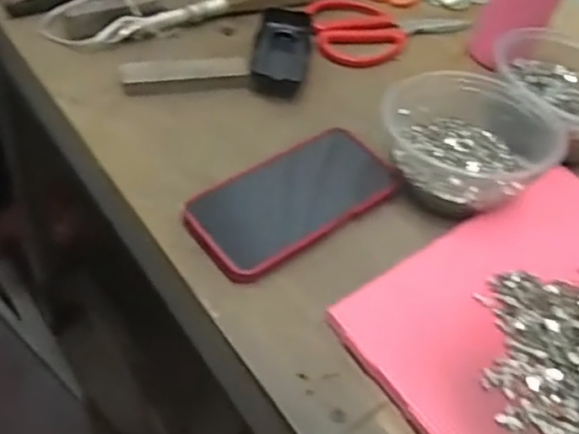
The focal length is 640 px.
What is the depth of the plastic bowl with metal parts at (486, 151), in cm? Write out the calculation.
Endpoints: (386, 134), (567, 134)
Real size ≈ 14.9 cm
Size in pixels = 567 - 386 = 181 px
Distance from the camera = focal length * real size / size in pixels = 640 * 14.9 / 181 = 52.7 cm
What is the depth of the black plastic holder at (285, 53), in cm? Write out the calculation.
Endpoints: (289, 10), (274, 96)
Real size ≈ 8.4 cm
Size in pixels = sqrt((289 - 274)^2 + (96 - 10)^2) = 87 px
Distance from the camera = focal length * real size / size in pixels = 640 * 8.4 / 87 = 61.8 cm
